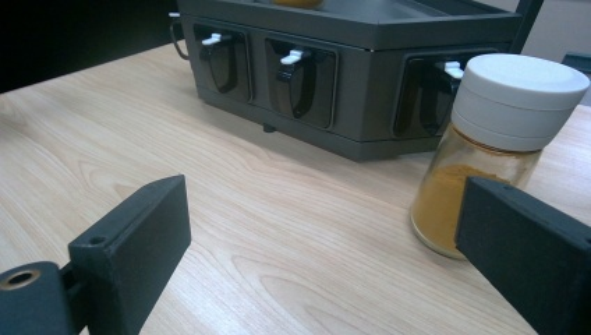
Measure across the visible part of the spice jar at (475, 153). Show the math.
Physical size ≈ 14.3 cm
Endpoints: (419, 238), (539, 58)
Apparent size = √((539 - 419)² + (238 - 58)²) = 216 px
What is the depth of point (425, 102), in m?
0.289
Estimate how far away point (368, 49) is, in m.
0.258
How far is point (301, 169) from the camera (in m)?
0.331
